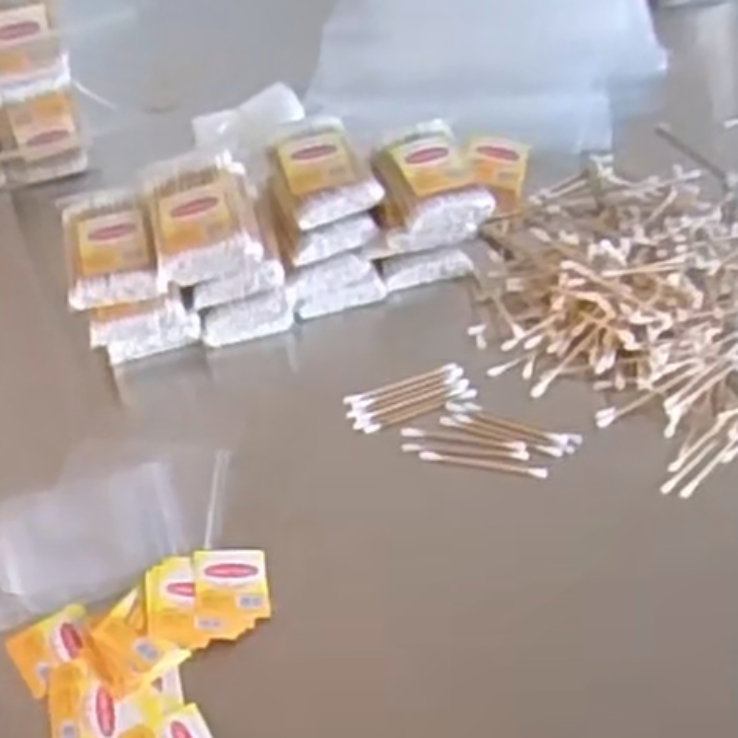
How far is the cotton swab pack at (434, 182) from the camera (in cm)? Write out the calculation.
Opposite edges: (421, 130), (448, 246)
Real size ≈ 7.4 cm
Size in pixels = sqrt((448 - 421)^2 + (246 - 130)^2) = 119 px
Focal length ≈ 1230 px
Distance = focal length * real size / size in pixels = 1230 * 7.4 / 119 = 76.5 cm
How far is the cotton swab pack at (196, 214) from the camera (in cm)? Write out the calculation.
Opposite edges: (187, 157), (215, 279)
Real size ≈ 7.5 cm
Size in pixels = sqrt((215 - 187)^2 + (279 - 157)^2) = 125 px
Distance = focal length * real size / size in pixels = 1230 * 7.5 / 125 = 73.8 cm
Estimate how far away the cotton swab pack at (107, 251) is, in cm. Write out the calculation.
Opposite edges: (95, 194), (118, 307)
Real size ≈ 6.9 cm
Size in pixels = sqrt((118 - 95)^2 + (307 - 194)^2) = 115 px
Distance = focal length * real size / size in pixels = 1230 * 6.9 / 115 = 73.8 cm
